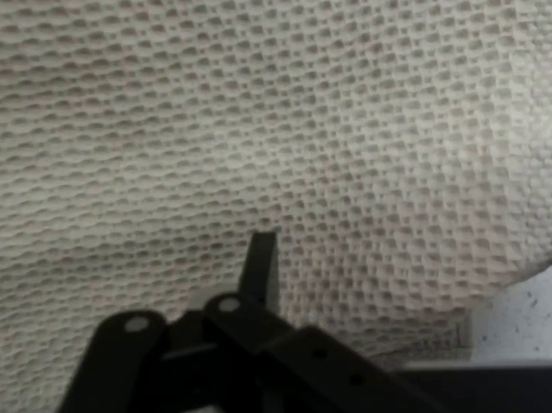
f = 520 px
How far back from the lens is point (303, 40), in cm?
15.8
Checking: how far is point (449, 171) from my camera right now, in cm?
15.5
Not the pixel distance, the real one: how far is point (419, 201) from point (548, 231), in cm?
3.9
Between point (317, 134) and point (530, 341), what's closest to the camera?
point (317, 134)
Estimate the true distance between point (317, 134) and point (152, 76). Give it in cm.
5.3
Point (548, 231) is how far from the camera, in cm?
15.1
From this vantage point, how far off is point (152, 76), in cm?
15.9
